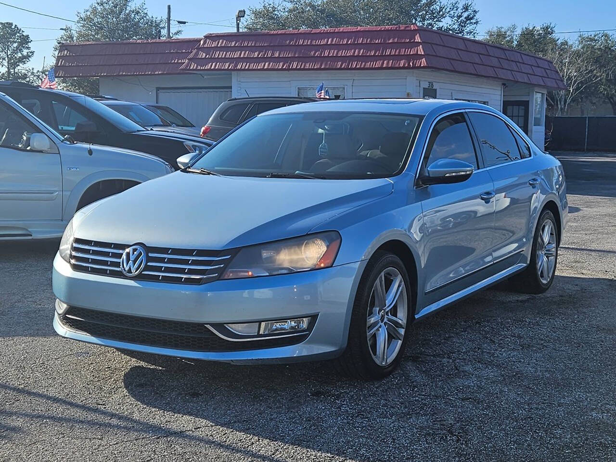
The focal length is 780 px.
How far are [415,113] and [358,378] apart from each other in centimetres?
203

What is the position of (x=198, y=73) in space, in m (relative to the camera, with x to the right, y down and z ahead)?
(-3.13, -4.51, 22.39)

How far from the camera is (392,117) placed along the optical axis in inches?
212

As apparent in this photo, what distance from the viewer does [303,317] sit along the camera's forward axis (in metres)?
3.87

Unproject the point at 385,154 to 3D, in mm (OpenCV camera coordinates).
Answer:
(500, -493, 5066)

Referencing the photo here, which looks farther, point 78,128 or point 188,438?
point 78,128

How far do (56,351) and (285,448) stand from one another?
6.63ft

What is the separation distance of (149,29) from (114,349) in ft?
215

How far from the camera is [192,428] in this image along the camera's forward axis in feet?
11.9

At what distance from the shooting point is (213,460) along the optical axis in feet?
10.8

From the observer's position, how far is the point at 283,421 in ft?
12.2

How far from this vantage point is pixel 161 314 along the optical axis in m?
3.83

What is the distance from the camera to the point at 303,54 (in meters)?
20.6

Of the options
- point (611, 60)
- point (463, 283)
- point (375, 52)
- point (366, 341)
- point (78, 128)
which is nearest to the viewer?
point (366, 341)

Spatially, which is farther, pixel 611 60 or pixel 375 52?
pixel 611 60

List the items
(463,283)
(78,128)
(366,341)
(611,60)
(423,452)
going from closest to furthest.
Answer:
(423,452), (366,341), (463,283), (78,128), (611,60)

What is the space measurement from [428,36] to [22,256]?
14233 mm

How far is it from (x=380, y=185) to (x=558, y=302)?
8.11 ft

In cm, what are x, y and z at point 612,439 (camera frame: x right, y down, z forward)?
(138, 95, 355)

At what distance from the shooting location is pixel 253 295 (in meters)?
3.78

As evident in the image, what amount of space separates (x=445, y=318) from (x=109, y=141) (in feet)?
17.5

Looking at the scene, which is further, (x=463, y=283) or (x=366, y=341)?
(x=463, y=283)

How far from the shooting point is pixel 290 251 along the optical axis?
3.89m
